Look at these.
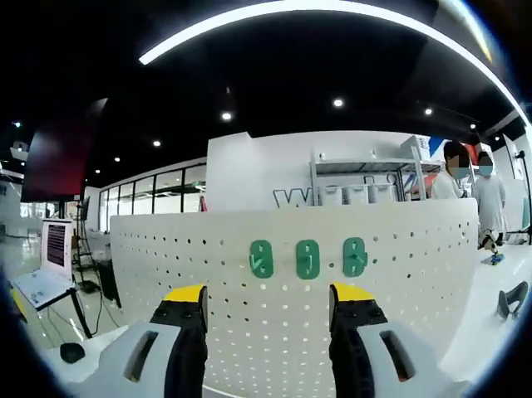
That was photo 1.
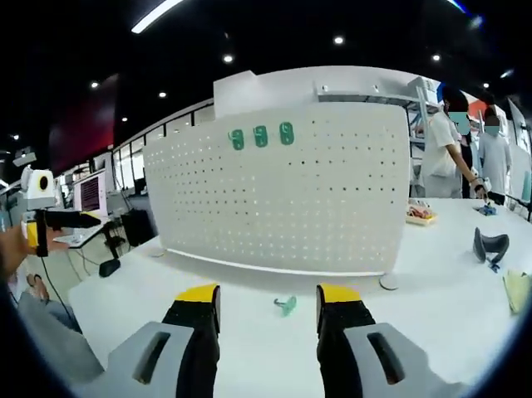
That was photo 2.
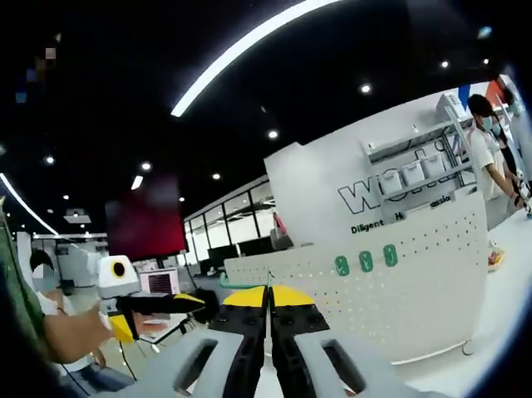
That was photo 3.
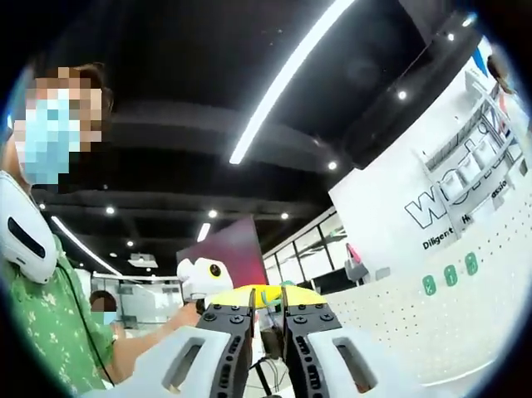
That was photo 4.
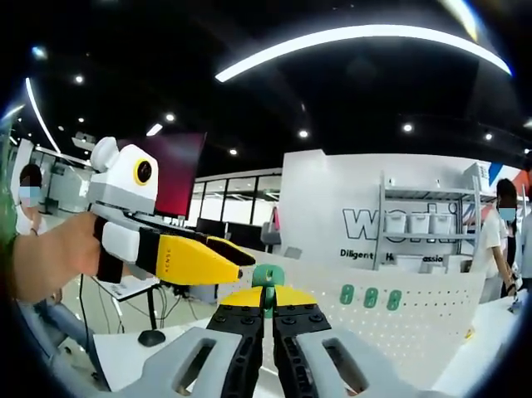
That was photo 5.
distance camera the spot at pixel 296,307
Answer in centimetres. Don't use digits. eight centimetres
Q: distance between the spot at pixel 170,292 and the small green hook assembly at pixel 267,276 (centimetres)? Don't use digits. two hundred seventy-four centimetres
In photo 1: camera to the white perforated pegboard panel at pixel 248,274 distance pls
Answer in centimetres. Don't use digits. twenty centimetres
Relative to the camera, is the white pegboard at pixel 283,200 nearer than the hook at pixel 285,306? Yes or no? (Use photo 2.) no
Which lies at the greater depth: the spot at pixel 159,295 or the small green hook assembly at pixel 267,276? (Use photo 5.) the spot at pixel 159,295
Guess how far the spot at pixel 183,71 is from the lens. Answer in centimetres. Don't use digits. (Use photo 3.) one hundred thirty-four centimetres
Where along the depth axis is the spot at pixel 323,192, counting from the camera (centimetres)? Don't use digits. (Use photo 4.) three hundred fifty-five centimetres
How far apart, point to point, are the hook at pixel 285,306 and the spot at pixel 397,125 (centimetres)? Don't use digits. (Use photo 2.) forty centimetres
